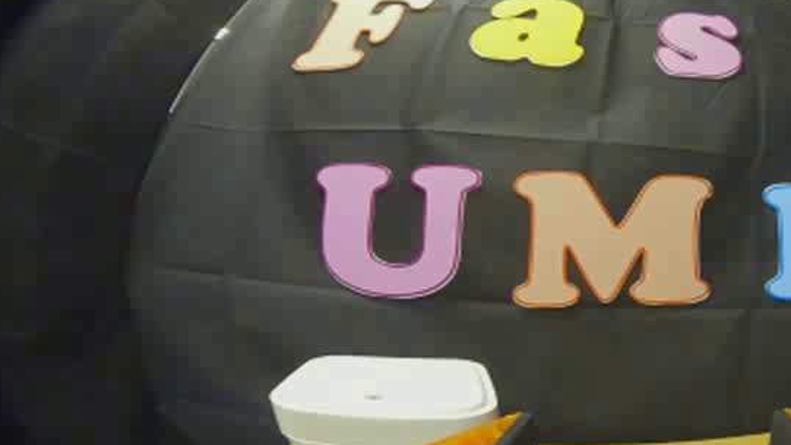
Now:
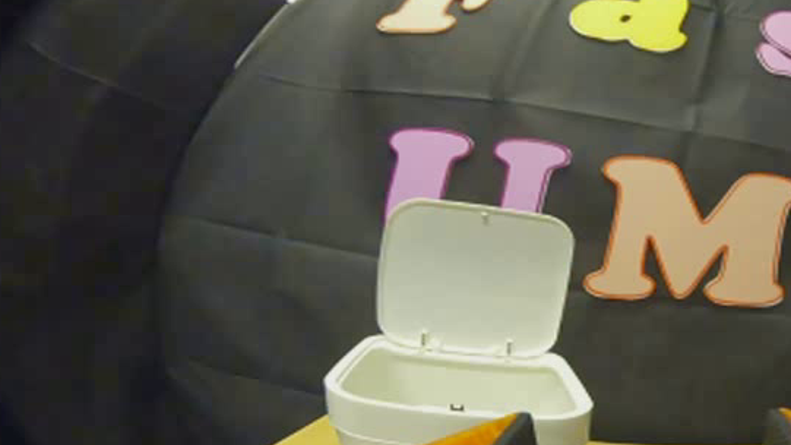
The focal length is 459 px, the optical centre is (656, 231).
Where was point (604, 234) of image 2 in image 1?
[524, 248]
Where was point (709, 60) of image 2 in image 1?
[609, 69]
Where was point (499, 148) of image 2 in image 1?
[415, 175]
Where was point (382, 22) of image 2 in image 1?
[297, 62]
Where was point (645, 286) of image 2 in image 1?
[571, 293]
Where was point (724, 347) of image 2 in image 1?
[657, 346]
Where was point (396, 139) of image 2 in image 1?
[322, 175]
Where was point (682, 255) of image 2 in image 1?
[601, 261]
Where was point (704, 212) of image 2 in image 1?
[616, 218]
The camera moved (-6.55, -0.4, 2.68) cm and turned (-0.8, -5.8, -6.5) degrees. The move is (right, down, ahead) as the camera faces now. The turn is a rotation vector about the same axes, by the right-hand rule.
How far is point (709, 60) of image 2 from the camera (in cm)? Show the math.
Match in image 1: (609, 69)
Lens distortion: too large to triangulate
Estimated depth ≈ 83.2 cm
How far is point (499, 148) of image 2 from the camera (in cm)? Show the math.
Match in image 1: (415, 175)
Lens distortion: too large to triangulate
Estimated depth ≈ 74.9 cm
